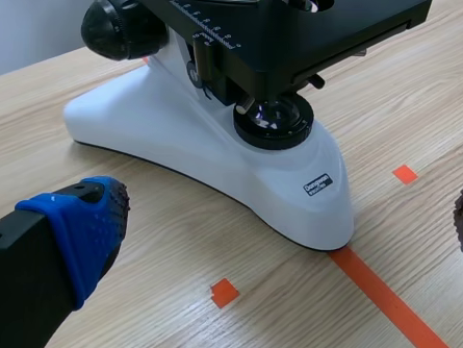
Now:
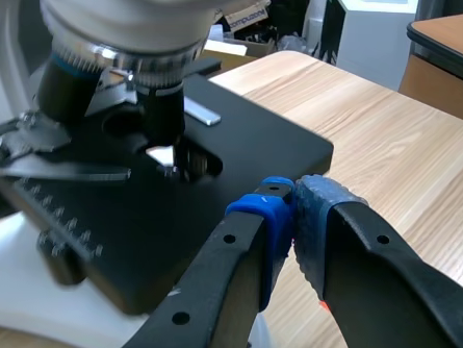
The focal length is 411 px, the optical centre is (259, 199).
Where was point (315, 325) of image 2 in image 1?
[387, 189]
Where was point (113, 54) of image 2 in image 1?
out of view
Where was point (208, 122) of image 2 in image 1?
out of view
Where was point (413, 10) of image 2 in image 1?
out of view
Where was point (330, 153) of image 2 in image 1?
[431, 0]
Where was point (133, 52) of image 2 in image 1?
out of view
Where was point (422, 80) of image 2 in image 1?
out of view
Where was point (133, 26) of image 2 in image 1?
out of view
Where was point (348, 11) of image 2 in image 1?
out of view
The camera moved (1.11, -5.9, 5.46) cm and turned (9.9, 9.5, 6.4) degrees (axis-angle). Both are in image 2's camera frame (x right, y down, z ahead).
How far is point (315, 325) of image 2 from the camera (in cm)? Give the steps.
Same point in image 1: (387, 189)
Lens distortion: small
With the camera's turn undone = (387, 189) rotated by (-9.9, -9.5, -6.4) degrees = (318, 249)
Parallax in y = 249 - 325 = -76 px
Pixels from centre = 249 - 199 = 50 px
Depth = (focal length × move down - pixels from centre × move ahead) / parallax = (411 × (-5.9) - 50 × 5.46) / (-76) = (-2424.9 - 273) / (-76) = -2697.9 / (-76) = 35.5 cm
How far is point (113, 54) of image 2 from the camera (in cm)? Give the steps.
Same point in image 1: out of view, so can't triangulate
Estimated depth ≈ 15.5 cm
